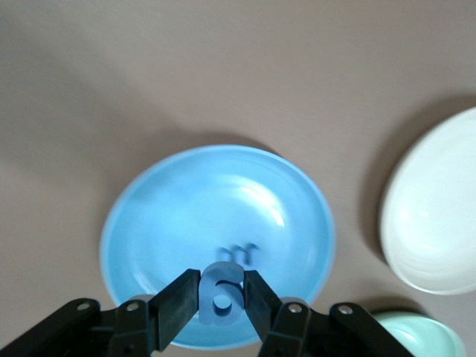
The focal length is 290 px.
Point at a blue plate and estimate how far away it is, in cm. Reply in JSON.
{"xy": [209, 204], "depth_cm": 25.3}
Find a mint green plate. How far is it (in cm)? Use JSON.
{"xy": [424, 336], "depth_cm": 34.1}
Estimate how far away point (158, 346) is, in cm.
8.6
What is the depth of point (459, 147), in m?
0.279
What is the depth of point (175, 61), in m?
0.219
